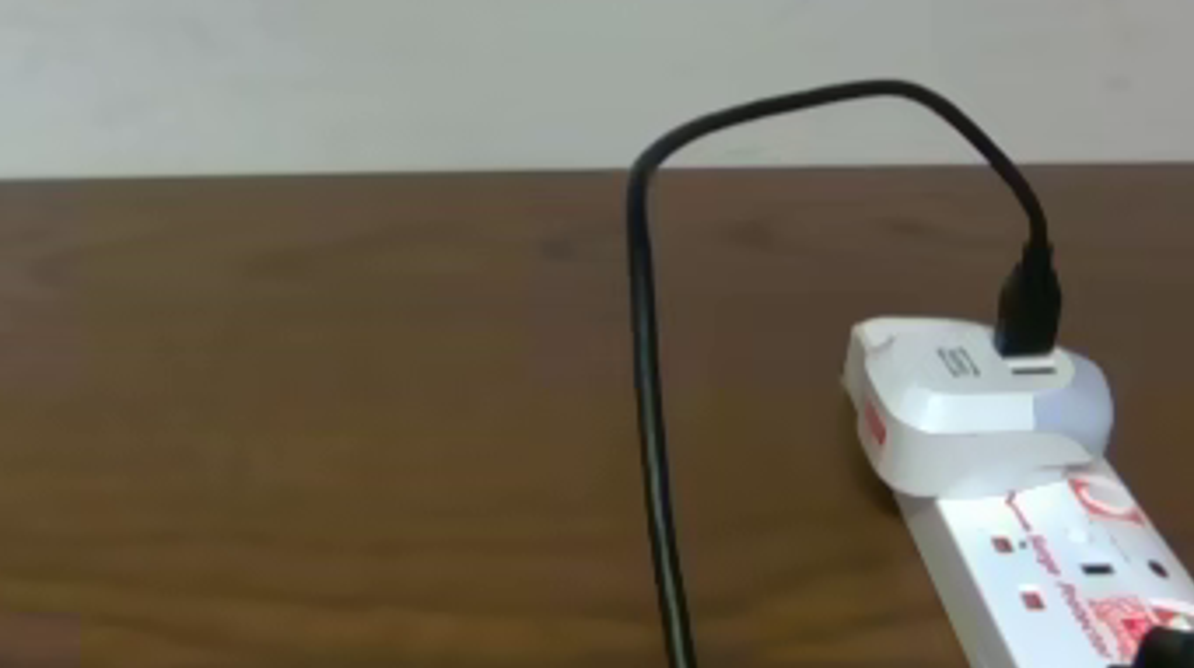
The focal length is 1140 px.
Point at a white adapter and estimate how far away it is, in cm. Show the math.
Position in the image: (985, 428)
Edge pixels: (947, 608), (1143, 515)
Span in the image = √((1143 − 947)² + (608 − 515)²) = 217 px
Physical span ≈ 6.4 cm
Depth = focal length × physical span ÷ span in the image = 1140 × 6.4 ÷ 217 = 33.6 cm
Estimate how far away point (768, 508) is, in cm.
36.8
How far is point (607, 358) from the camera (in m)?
0.45
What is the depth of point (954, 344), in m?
0.35
